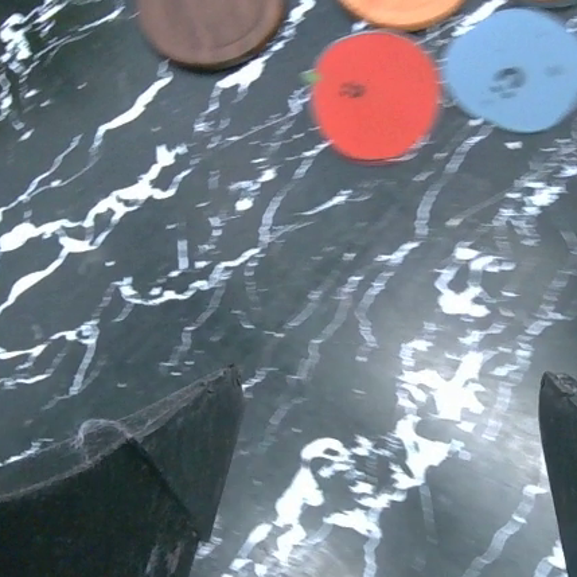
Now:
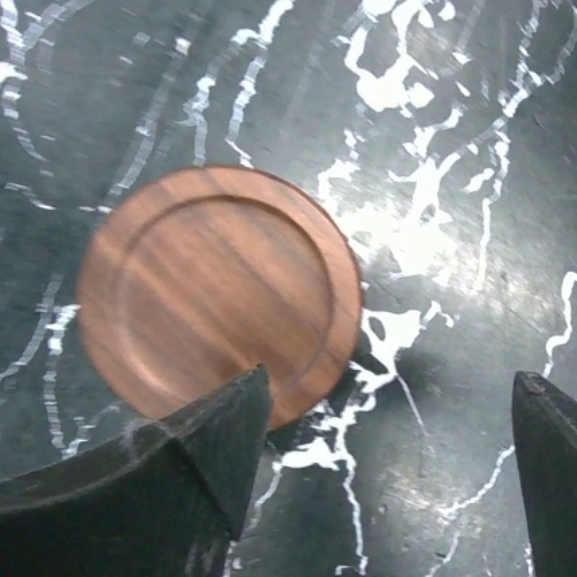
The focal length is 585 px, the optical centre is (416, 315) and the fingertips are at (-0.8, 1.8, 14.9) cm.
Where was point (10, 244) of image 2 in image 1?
[223, 342]
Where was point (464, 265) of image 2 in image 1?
[481, 421]
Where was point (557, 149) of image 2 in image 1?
[562, 362]
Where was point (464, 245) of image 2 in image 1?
[485, 408]
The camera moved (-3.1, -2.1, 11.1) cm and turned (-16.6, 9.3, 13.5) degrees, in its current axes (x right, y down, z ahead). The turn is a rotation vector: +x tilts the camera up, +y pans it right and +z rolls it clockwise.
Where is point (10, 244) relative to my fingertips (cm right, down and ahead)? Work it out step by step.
Same point in image 1: (223, 342)
Lens distortion: too large to triangulate
Depth by eye: about 18.4 cm
Right of the camera: about -13.0 cm
Down from the camera: about -2.3 cm
Offset = (right, down, depth) - fingertips = (-13.0, -2.3, 18.4) - (-0.8, 1.8, 14.9) = (-12.2, -4.1, 3.5) cm
Would closing now pinch that exact spot? no
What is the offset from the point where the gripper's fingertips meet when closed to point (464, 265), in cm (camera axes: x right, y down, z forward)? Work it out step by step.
Same point in image 1: (481, 421)
Lens distortion: small
With the camera's turn undone = (481, 421) rotated by (16.6, -9.3, -13.5) degrees = (389, 244)
Shift in x = 389 - 464 = -75 px
Pixels from centre = 389 - 416 = -27 px
Depth = (focal length * move right - pixels from centre * move ahead) / shift = (585 * (-3.1) - (-27) * 11.1) / (-75) = (-1813.5 - (-299.7)) / (-75) = -1513.8 / (-75) = 20.2 cm
Right of the camera = (x - centre x) * depth / focal length = (464 - 416) * 20.2 / 585 = 1.7 cm
Down from the camera = (y - centre y) * depth / focal length = (265 - 315) * 20.2 / 585 = -1.7 cm
Offset = (right, down, depth) - fingertips = (1.7, -1.7, 20.2) - (-0.8, 1.8, 14.9) = (2.5, -3.5, 5.3) cm
Would closing now pinch that exact spot? no
